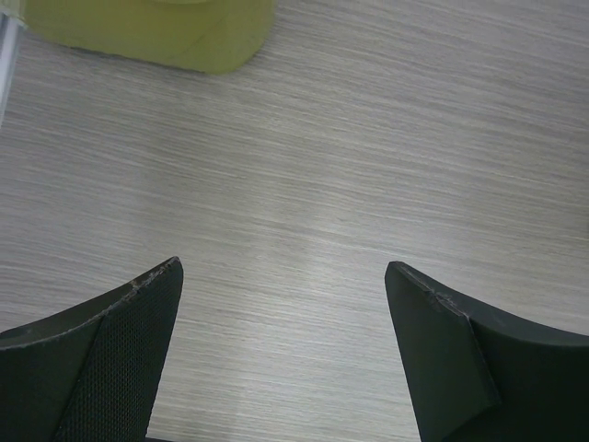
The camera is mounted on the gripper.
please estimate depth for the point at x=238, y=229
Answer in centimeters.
Around 35.6 cm.
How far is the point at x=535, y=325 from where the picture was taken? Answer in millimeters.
Around 80 mm.
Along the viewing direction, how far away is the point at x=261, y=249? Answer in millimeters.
Around 358 mm.
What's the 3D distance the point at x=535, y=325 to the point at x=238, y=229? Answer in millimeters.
Around 297 mm.
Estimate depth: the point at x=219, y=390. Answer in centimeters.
Around 35.3 cm.
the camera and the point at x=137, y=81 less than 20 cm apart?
Nope.
